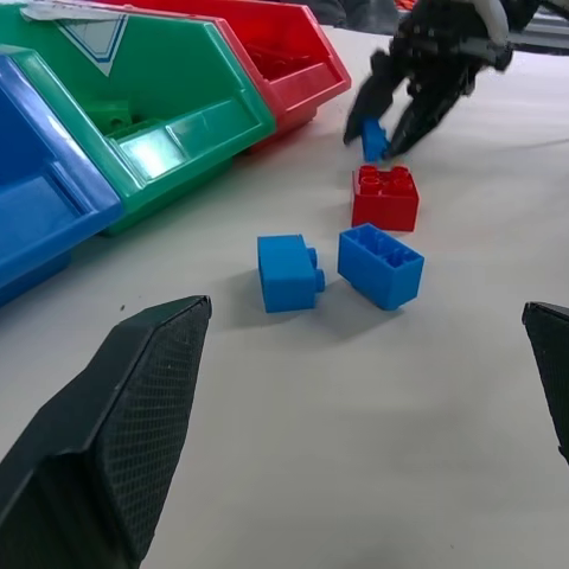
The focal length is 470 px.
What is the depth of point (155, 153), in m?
0.207
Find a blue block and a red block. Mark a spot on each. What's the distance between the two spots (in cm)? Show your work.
Blue block: at (382, 267), depth ≈ 17.6 cm
Red block: at (385, 196), depth ≈ 22.9 cm
Gap across the image ≈ 3.8 cm
Depth gap = 22.9 - 17.6 = 5.3 cm
Total distance = sqrt(gap across the image^2 + depth gap^2) = sqrt(3.8^2 + 5.3^2) = 6.5 cm
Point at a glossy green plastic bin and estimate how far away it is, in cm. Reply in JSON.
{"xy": [190, 119], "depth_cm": 23.1}
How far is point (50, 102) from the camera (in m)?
0.172
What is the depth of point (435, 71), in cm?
30.0
